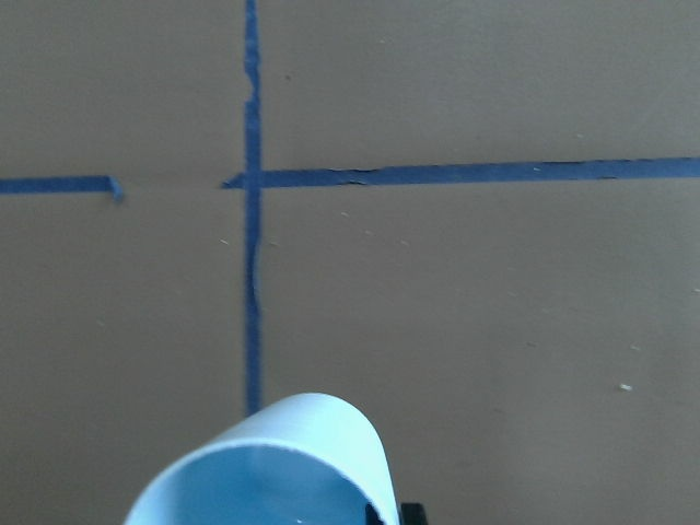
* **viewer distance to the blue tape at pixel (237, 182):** 29 cm.
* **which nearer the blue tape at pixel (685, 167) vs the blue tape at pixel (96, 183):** The blue tape at pixel (685, 167).
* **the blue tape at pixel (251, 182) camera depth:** 29 cm.
